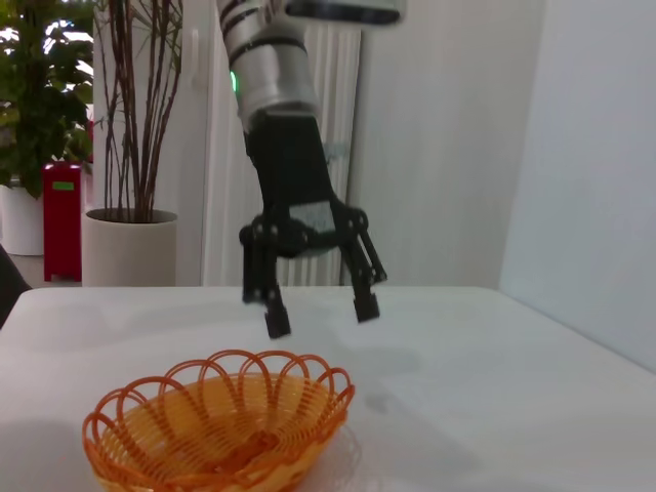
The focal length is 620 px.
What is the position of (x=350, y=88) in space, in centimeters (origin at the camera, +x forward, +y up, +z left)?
(191.4, 48.9, -4.7)

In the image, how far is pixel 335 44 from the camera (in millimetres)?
1865

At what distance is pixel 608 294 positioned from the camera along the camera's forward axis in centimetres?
66.8

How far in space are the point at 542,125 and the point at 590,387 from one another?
0.384 meters

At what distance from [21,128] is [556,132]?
9.803 feet

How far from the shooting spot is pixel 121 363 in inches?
20.31

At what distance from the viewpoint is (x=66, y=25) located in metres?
3.074

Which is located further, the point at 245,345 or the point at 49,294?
the point at 49,294

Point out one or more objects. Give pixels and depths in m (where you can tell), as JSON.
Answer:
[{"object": "basket", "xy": [220, 426], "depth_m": 0.396}, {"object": "white radiator", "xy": [339, 154]}, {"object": "red box", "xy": [60, 214], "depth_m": 3.142}]

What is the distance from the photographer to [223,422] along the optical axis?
1.311 ft

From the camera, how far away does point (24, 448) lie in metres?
0.383

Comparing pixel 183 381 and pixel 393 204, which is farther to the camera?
pixel 393 204

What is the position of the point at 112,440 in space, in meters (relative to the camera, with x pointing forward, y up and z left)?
(0.351, -0.108, 0.125)

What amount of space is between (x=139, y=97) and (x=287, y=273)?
949 millimetres

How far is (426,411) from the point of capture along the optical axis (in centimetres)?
47.5

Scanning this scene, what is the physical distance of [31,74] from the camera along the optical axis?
10.024 ft

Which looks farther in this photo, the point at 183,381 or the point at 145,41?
the point at 145,41

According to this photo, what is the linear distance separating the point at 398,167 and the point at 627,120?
0.970 meters
